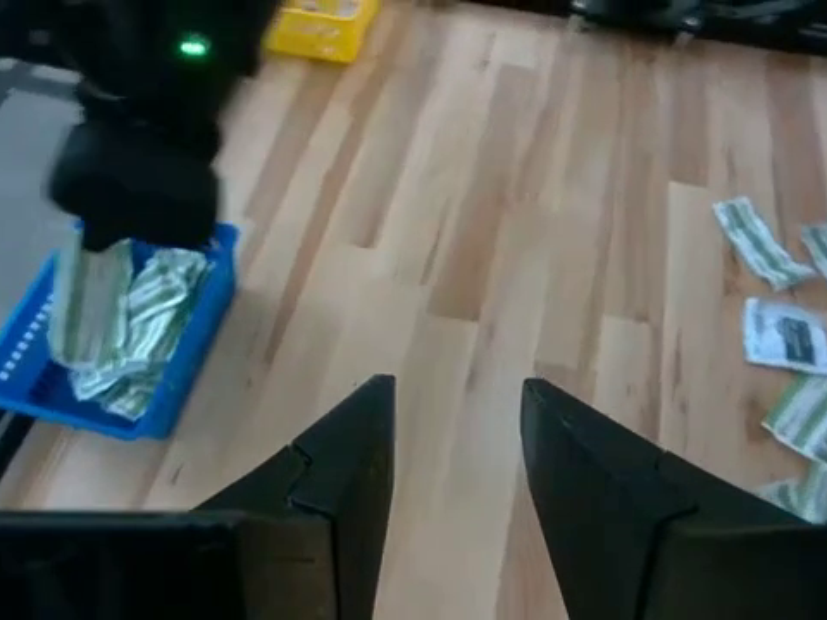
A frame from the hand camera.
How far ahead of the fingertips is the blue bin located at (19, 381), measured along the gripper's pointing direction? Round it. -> The blue bin located at (19, 381) is 8 in ahead.
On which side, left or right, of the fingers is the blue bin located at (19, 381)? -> Left, that's it.
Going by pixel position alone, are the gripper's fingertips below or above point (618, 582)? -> In the image, the gripper's fingertips are above point (618, 582).
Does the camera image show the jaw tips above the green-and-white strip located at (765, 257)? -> No.
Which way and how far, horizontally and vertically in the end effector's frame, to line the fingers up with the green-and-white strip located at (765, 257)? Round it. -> To center the green-and-white strip located at (765, 257) on the tool axis, the gripper moves 10 in right and 2 in down.
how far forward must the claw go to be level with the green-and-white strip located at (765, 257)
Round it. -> 13 in ahead.
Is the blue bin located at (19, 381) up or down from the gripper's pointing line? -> In gripper coordinates, pointing straight at the blue bin located at (19, 381) requires the gripper to move down.
